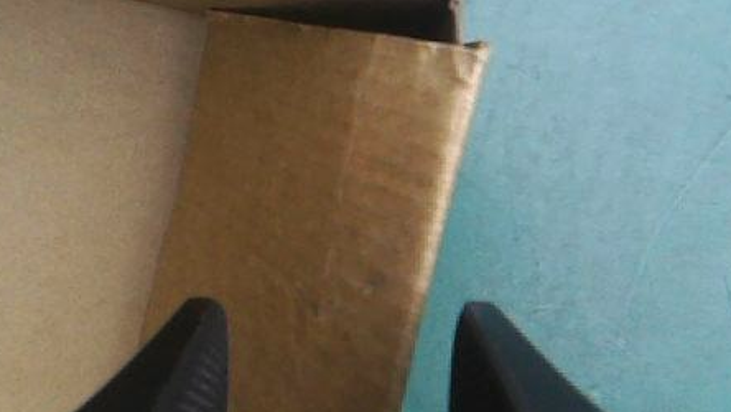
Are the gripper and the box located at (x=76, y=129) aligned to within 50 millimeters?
no
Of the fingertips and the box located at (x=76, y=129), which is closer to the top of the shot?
the box located at (x=76, y=129)
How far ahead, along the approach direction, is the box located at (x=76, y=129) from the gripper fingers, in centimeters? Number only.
11.8
